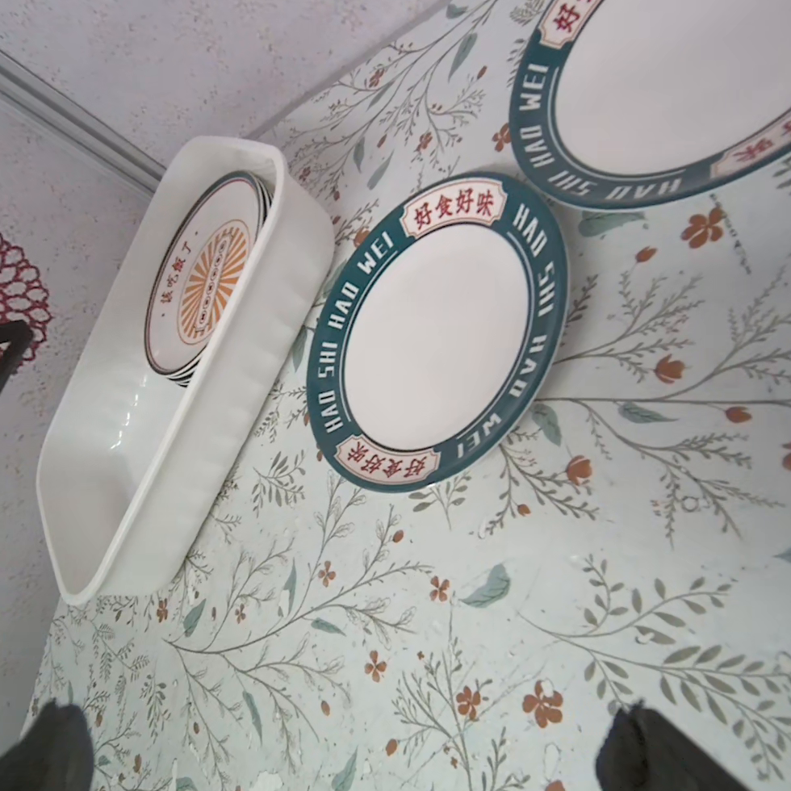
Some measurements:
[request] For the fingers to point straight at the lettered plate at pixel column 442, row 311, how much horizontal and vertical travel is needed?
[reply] right by 52 millimeters, up by 3 millimeters
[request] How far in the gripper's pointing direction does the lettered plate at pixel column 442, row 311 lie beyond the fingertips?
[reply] 252 millimeters
